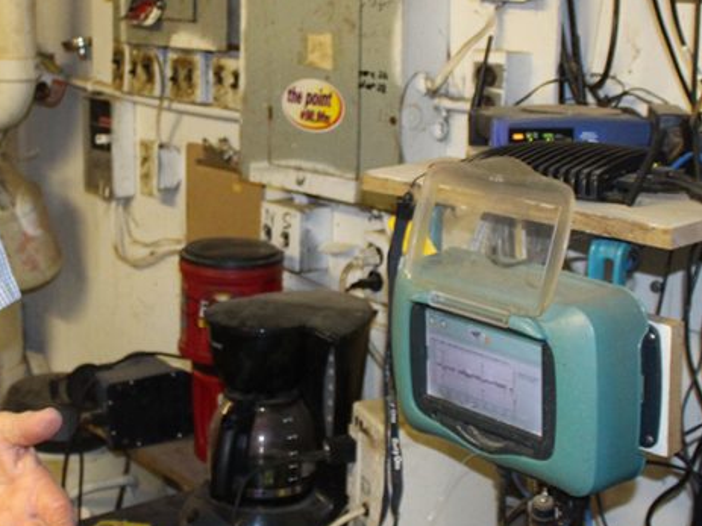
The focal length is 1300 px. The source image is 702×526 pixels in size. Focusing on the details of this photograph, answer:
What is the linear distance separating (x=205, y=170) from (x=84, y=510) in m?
0.81

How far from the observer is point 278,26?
94.9 inches

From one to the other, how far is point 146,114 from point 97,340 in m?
0.71

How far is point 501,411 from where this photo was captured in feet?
4.79

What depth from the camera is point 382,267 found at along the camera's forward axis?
2358 millimetres

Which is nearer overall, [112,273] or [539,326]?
[539,326]

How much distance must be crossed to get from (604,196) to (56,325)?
2.42 metres

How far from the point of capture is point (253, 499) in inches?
76.9

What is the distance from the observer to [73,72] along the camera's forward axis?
11.0 ft

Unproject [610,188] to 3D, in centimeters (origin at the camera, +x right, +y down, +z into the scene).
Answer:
(29, -8, 149)

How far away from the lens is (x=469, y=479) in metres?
1.86

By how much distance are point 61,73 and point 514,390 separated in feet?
7.15

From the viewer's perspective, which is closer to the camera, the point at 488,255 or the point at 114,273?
the point at 488,255

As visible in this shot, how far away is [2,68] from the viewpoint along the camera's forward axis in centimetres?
306

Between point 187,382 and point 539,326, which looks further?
point 187,382

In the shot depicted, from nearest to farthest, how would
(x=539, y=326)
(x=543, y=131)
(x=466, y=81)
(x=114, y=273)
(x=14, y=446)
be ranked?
(x=14, y=446)
(x=539, y=326)
(x=543, y=131)
(x=466, y=81)
(x=114, y=273)

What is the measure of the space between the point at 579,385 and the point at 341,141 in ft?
3.46

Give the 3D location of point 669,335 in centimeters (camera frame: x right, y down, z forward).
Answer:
(33, 8, 143)

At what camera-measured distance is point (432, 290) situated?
1492mm

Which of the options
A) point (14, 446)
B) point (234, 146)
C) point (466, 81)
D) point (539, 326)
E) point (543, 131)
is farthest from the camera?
point (234, 146)

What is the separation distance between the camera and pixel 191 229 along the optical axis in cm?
294

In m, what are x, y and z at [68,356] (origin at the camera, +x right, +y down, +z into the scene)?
(-0.79, 0.27, 3.62)

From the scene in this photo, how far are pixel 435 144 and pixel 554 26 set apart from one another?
0.33 m
